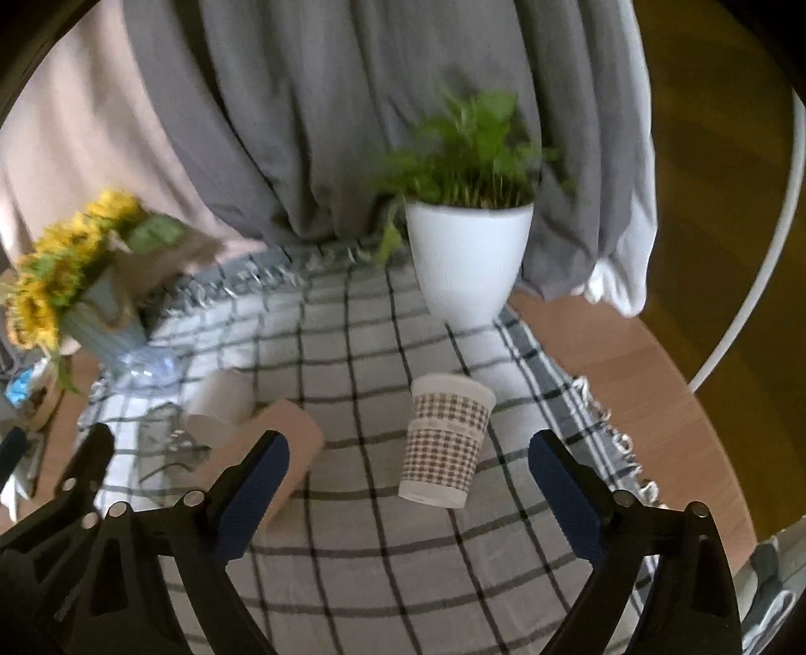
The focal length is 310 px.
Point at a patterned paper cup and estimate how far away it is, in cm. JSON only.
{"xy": [452, 405], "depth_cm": 22.5}
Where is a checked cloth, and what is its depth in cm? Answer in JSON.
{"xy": [356, 569], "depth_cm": 19.5}
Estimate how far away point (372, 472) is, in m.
0.256
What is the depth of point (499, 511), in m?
0.222
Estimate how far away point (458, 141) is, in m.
0.224
